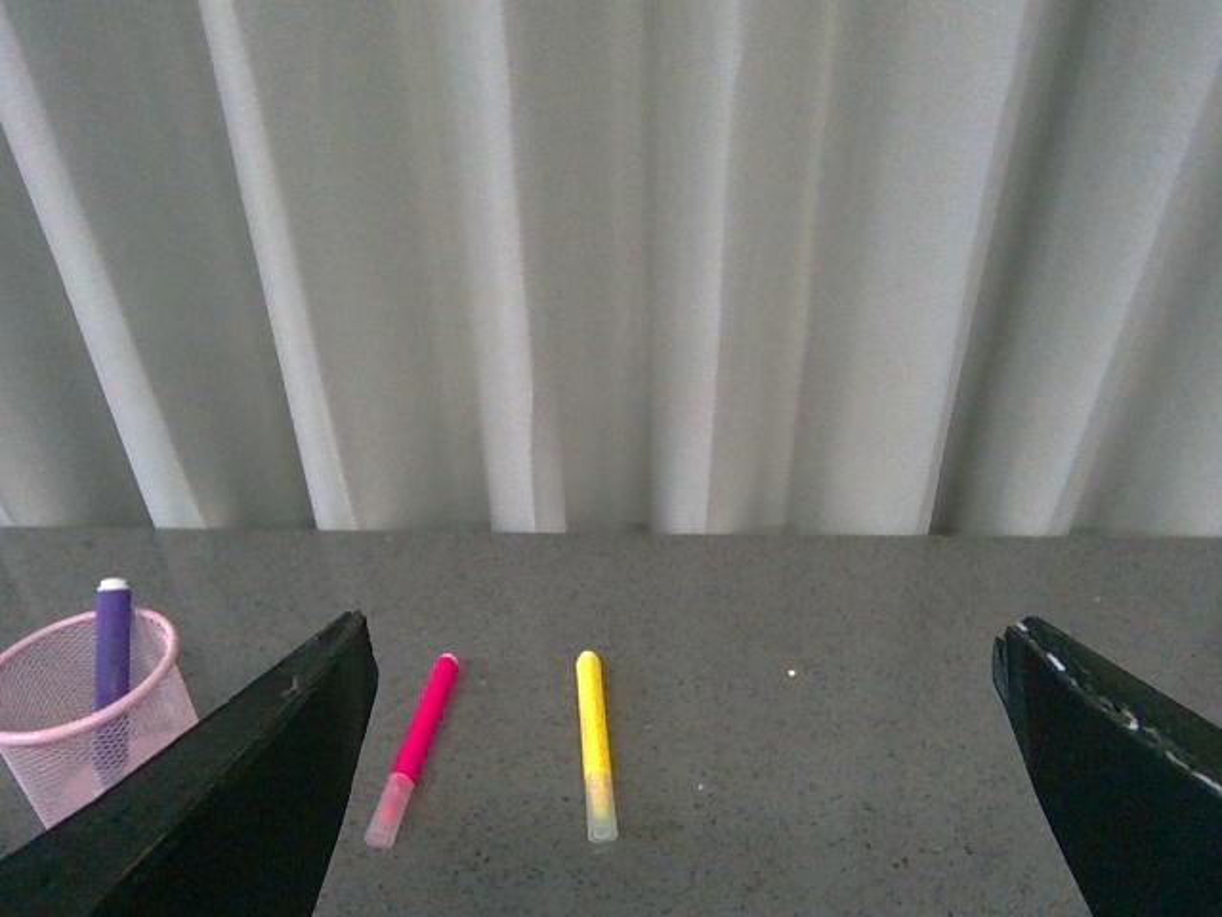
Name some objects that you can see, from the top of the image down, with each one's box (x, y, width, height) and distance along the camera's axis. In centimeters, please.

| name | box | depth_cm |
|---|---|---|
| gray curtain | [0, 0, 1222, 535] | 55.5 |
| purple marker | [94, 577, 38, 210] | 36.9 |
| pink mesh cup | [0, 609, 199, 218] | 33.3 |
| yellow marker | [575, 651, 42, 191] | 42.4 |
| pink marker | [365, 653, 93, 195] | 39.1 |

